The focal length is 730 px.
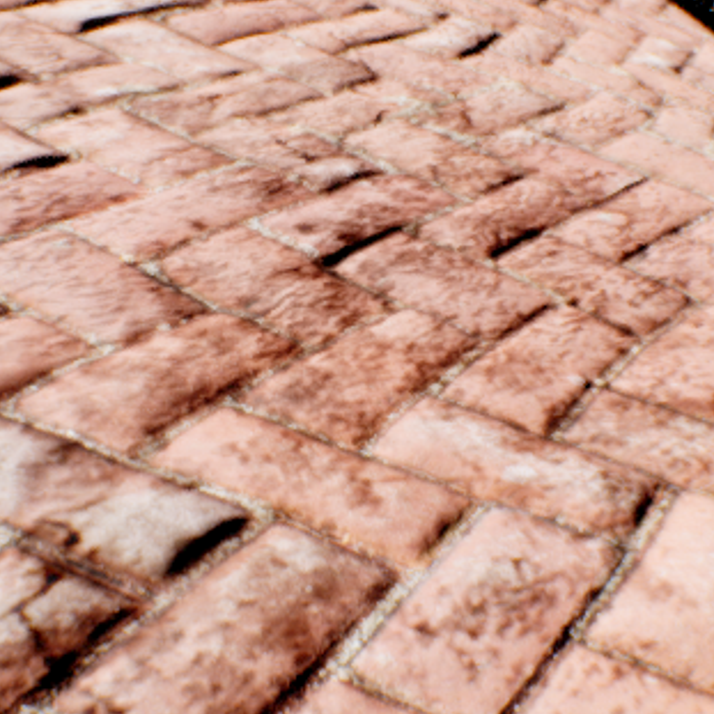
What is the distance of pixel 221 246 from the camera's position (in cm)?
139

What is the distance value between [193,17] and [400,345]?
3.92 ft

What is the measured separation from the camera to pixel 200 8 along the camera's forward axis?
1942 mm

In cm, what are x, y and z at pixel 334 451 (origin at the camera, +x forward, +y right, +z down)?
(116, -4, 14)

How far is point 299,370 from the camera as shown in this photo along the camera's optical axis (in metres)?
1.25

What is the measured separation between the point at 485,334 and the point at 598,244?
1.42 feet

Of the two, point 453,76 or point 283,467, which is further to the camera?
point 453,76

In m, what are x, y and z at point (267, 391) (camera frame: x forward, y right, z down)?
(1.21, -0.15, 0.05)

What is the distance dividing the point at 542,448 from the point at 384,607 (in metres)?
0.39

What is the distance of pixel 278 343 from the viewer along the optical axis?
1.27 metres

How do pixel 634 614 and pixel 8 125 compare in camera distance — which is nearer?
pixel 634 614

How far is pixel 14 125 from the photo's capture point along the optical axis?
1.48 metres

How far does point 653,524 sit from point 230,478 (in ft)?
2.17

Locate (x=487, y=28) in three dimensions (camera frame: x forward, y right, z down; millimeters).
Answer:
(2209, 409, -1035)

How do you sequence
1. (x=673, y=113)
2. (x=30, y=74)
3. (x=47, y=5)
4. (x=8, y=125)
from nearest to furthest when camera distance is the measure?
(x=8, y=125), (x=30, y=74), (x=47, y=5), (x=673, y=113)

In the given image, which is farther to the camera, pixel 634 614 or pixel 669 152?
pixel 669 152

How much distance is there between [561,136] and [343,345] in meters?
0.98

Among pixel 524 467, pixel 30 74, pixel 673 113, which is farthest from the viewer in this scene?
pixel 673 113

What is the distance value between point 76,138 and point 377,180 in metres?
0.65

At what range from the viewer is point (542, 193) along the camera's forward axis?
1708 millimetres

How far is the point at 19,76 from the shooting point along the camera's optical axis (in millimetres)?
1588

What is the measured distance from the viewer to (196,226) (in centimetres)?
141

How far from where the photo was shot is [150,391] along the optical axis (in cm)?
116
